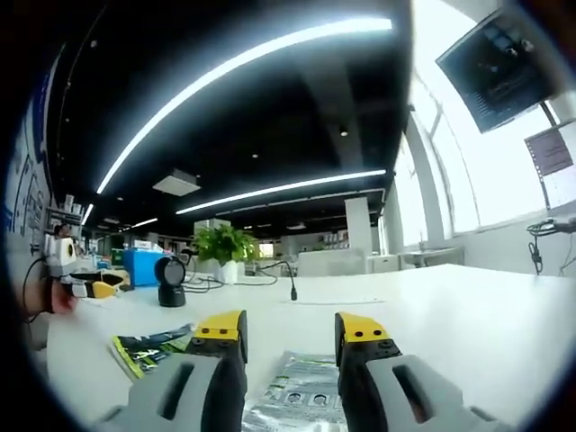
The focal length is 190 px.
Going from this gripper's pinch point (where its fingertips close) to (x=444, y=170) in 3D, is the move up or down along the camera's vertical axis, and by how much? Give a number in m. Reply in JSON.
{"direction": "up", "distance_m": 0.618}

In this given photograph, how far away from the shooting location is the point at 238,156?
3222mm

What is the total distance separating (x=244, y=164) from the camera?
3.481m

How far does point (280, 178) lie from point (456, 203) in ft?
11.244

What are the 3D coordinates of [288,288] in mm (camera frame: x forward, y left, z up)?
(727, 42, -264)

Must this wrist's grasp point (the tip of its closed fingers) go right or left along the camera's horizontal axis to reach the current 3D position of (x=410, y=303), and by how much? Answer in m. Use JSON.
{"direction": "right", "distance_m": 0.238}

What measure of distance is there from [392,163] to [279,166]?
244.0cm

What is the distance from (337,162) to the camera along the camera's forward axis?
365.6 cm

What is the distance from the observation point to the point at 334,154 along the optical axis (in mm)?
3402

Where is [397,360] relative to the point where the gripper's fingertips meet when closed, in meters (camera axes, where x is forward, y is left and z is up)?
(-0.078, -0.025, 0.004)

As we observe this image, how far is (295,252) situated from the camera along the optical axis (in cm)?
546.0

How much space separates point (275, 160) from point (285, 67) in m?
1.947

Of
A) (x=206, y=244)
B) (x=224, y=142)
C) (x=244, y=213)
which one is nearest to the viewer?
(x=206, y=244)

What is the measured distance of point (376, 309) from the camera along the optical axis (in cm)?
36.3

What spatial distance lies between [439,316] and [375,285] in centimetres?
39.2

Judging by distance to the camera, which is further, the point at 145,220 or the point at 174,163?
the point at 145,220

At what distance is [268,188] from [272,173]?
0.543m

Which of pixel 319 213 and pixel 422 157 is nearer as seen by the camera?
pixel 422 157

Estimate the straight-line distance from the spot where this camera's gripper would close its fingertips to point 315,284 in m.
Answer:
0.690

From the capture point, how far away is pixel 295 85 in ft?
6.276

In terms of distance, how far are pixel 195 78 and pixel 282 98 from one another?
115.3 centimetres

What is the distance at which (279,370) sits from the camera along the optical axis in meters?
0.167

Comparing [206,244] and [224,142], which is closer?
[206,244]

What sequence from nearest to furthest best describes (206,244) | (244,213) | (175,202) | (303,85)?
(206,244), (303,85), (175,202), (244,213)

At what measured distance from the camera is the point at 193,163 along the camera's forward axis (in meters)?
3.184

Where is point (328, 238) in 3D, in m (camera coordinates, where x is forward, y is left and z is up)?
(5.433, -0.855, -0.461)

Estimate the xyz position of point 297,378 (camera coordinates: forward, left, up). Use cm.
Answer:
(14.6, 0.2, -15.9)
